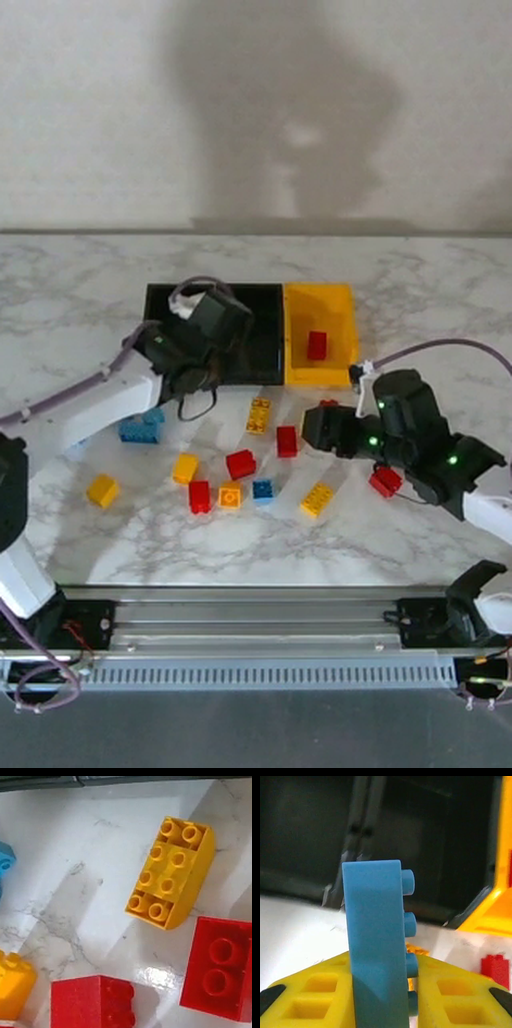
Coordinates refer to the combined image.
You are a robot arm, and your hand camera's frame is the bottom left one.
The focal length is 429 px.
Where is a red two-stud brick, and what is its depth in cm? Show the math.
Position in the image: (223, 968)
Edges: (215, 1015), (233, 920)
Span in pixels = √((233 - 215)² + (1015 - 920)²) = 97 px
Actual span ≈ 4.8 cm
Distance = focal length × actual span / span in pixels = 429 × 4.8 / 97 = 21.2 cm
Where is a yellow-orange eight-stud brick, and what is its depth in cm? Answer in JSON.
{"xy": [169, 872], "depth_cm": 24.7}
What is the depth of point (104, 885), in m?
0.299
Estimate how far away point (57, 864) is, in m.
0.333
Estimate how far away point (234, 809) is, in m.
0.255
